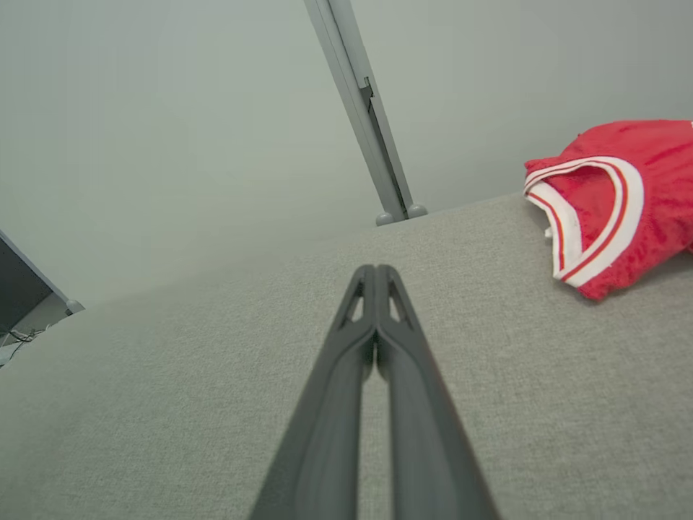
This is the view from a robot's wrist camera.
Query: Compute the depth difference, the spot at pixel (230,141) minus the spot at pixel (520,426). Use a full sentence.
Result: Relative to the spot at pixel (520,426), the spot at pixel (230,141) is further back by 0.535m.
Query: Compare the spot at pixel (155,338) with the spot at pixel (632,243): which one is closer to the camera? Use a full sentence.
Result: In this photo, of the spot at pixel (155,338) and the spot at pixel (632,243), the one closer to the camera is the spot at pixel (632,243).
Query: In this photo, does the spot at pixel (341,168) lie less than 0.3m from the point the shot was taken from?
Result: no
Query: How far back from the lens is the spot at pixel (87,240)? Use a full sentence.
Result: The spot at pixel (87,240) sits 0.942m from the camera.
Query: How far does the camera sit from the spot at pixel (212,149)? Use a full sentence.
Result: In camera coordinates, the spot at pixel (212,149) has a depth of 0.734m.
